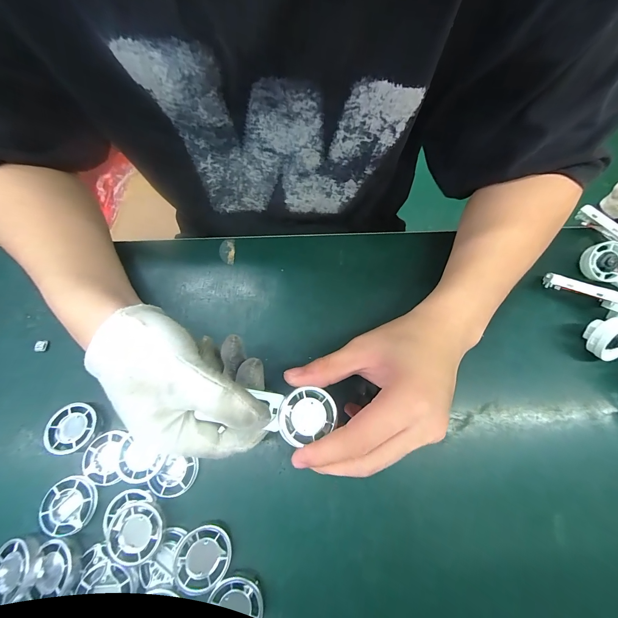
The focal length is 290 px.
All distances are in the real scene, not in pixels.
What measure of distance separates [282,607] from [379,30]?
410mm

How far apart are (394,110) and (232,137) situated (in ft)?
0.515

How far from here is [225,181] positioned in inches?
13.53

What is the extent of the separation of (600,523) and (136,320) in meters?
0.388

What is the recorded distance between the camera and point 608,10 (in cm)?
17.3

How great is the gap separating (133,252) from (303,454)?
10.59 inches

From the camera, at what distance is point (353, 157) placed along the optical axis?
299 millimetres

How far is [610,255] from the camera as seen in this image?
297 millimetres

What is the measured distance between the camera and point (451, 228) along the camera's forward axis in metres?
0.401

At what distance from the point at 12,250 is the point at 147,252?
106mm

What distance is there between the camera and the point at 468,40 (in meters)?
0.197

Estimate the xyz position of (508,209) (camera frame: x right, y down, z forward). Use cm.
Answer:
(18.0, -8.9, 26.2)

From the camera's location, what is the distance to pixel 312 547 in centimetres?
22.9

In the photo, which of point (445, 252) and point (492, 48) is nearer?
point (492, 48)

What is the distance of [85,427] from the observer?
24.7 cm

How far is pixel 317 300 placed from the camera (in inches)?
11.93

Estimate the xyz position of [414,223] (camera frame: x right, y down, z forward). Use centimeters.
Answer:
(15.7, -12.7, 43.3)

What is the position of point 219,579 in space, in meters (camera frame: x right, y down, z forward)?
(-0.064, 0.194, 0.208)

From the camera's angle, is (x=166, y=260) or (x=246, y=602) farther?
(x=166, y=260)

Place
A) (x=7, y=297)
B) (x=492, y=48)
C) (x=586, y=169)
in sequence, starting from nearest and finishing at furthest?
1. (x=492, y=48)
2. (x=586, y=169)
3. (x=7, y=297)

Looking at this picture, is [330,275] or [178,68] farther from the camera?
[330,275]

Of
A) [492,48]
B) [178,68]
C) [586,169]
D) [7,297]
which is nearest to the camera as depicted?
[492,48]

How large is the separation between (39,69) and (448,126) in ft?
1.067
